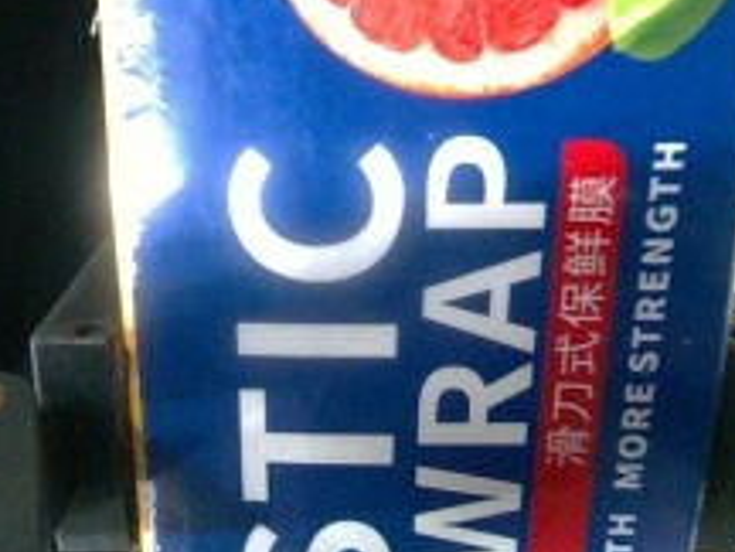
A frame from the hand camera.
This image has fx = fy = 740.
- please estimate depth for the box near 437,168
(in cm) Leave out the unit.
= 6.4
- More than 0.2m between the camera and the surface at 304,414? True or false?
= false
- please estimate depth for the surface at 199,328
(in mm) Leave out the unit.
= 68
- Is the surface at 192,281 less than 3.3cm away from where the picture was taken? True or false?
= false
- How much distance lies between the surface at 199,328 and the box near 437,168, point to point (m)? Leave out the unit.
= 0.026
